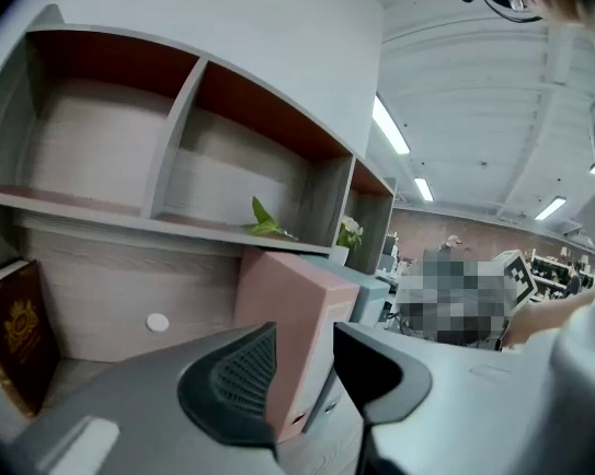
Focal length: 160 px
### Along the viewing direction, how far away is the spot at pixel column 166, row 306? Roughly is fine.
Approximately 11 inches.

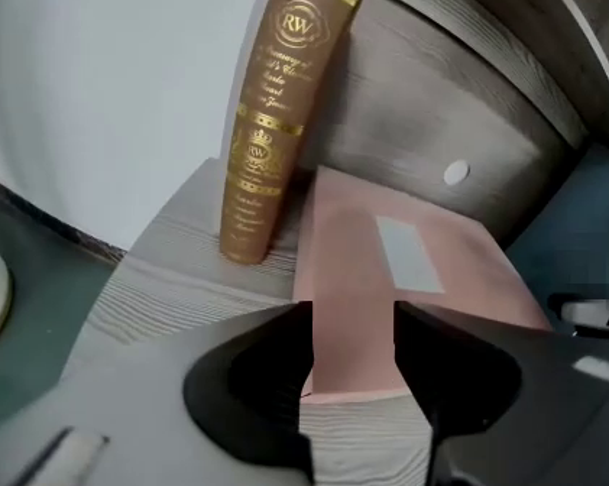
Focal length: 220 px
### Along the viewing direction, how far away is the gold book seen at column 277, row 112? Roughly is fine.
Approximately 4 inches.

